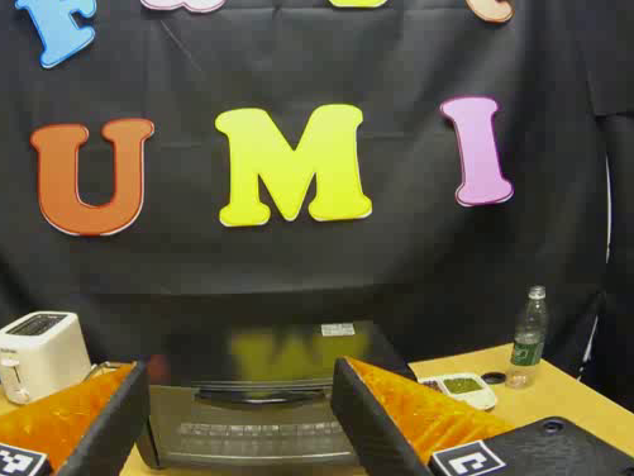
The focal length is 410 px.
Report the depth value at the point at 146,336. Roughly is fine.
831 millimeters
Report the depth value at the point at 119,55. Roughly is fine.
774 millimeters
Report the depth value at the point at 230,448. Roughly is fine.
427 millimeters
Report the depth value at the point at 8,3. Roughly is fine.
682 millimeters
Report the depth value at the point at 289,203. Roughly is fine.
858 millimeters
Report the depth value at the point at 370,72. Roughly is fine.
875 millimeters
